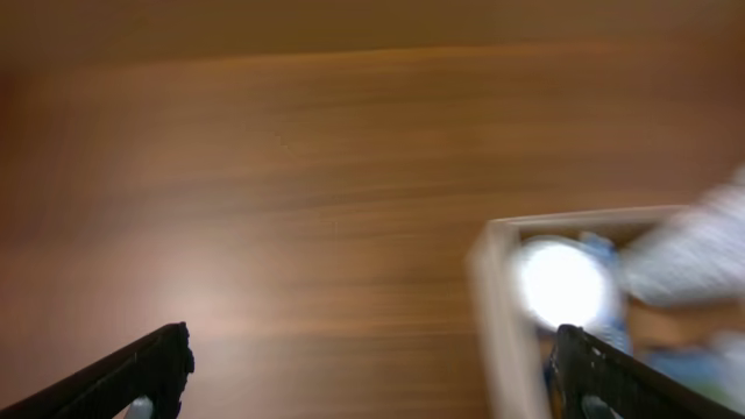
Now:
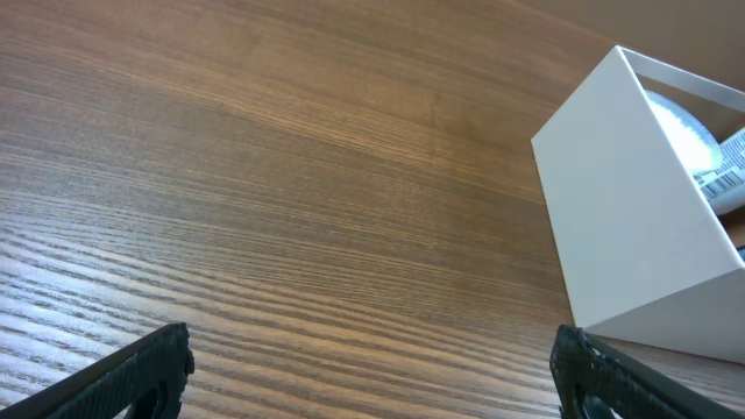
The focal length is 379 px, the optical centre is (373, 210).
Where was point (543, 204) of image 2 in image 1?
[479, 331]
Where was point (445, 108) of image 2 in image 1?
[387, 255]
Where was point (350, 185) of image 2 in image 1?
[317, 374]
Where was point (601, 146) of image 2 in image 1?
[496, 314]
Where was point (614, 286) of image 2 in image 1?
out of view
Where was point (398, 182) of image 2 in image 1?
[353, 356]
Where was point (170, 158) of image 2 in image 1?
[199, 397]
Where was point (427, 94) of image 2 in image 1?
[371, 246]
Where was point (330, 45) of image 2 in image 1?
[284, 228]
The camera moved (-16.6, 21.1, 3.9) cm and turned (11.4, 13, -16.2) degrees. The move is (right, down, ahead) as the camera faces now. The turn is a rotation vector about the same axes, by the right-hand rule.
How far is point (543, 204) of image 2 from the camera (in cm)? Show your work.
Match in image 1: (479, 331)
Lens distortion: small
Corrected for the turn = (479, 331) rotated by (-11.4, -13, 16.2) degrees = (346, 430)
Shift in y = 430 - 204 = 226 px
Pixels from centre = 430 - 210 = 220 px
Depth = (focal length * move down - pixels from centre * move ahead) / shift = (379 * 21.1 - 220 * 3.9) / 226 = (7996.9 - 858) / 226 = 7138.9 / 226 = 31.6 cm
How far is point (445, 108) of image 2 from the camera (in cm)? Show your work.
Match in image 1: (387, 255)
Lens distortion: small
Corrected for the turn = (387, 255) rotated by (-11.4, -13, 16.2) degrees = (274, 325)
Shift in y = 325 - 108 = 217 px
Pixels from centre = 325 - 210 = 115 px
Depth = (focal length * move down - pixels from centre * move ahead) / shift = (379 * 21.1 - 115 * 3.9) / 217 = (7996.9 - 448.5) / 217 = 7548.4 / 217 = 34.8 cm
